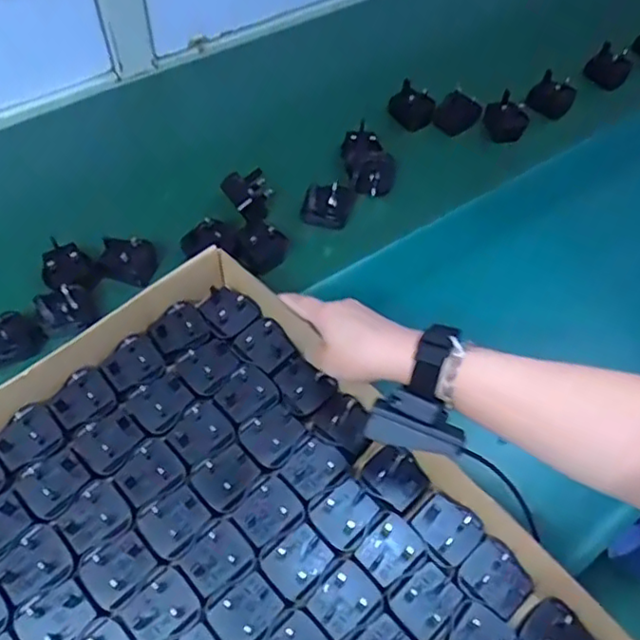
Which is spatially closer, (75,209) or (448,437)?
(448,437)

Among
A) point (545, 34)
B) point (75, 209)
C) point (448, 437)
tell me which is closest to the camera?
point (448, 437)

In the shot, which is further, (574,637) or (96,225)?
(96,225)

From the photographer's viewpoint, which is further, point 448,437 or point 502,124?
point 502,124

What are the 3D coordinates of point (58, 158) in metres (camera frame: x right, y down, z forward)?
(-0.310, -0.192, 0.722)

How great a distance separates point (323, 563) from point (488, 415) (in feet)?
0.55

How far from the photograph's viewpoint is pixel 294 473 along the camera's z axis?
48.9cm

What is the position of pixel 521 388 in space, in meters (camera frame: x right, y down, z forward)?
(0.135, 0.046, 0.407)

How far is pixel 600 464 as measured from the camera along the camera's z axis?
386mm

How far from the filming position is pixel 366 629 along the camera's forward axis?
434mm

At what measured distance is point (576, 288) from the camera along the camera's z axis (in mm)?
892

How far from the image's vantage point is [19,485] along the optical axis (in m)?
0.47

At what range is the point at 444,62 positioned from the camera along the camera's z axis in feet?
3.70

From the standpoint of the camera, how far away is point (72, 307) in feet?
1.89

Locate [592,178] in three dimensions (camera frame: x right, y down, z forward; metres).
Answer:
(0.394, -0.205, 0.881)

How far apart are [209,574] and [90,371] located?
0.20 m

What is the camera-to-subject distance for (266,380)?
526 millimetres

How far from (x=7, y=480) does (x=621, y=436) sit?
0.44m

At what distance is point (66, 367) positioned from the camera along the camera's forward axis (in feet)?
1.74

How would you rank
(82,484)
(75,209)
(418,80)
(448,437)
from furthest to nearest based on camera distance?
(418,80) > (75,209) > (82,484) > (448,437)

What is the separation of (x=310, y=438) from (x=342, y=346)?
8.9cm

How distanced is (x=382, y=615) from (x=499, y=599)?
0.09 meters

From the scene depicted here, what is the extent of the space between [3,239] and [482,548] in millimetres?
658
